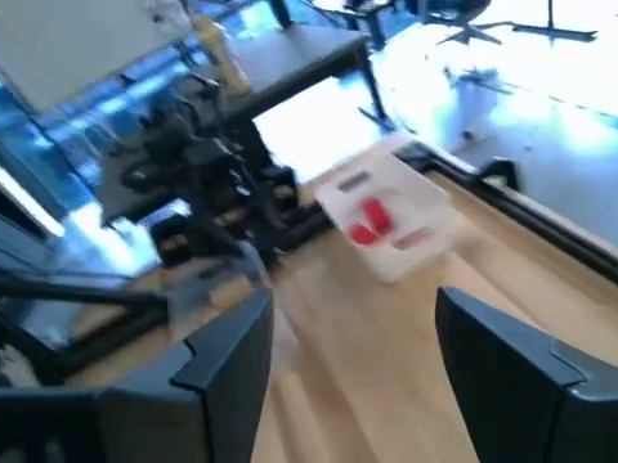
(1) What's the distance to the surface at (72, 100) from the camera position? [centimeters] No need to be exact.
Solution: Depth: 278 cm.
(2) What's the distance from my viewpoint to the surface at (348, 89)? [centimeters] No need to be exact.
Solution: Its depth is about 319 cm.
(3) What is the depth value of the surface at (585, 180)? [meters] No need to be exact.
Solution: Maybe 1.74 m.
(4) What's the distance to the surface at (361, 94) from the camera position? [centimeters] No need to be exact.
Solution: It's about 307 cm away.
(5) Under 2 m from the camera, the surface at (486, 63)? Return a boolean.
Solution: false
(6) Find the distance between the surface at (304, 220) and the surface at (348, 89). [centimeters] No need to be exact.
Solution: Best guess: 268 cm.
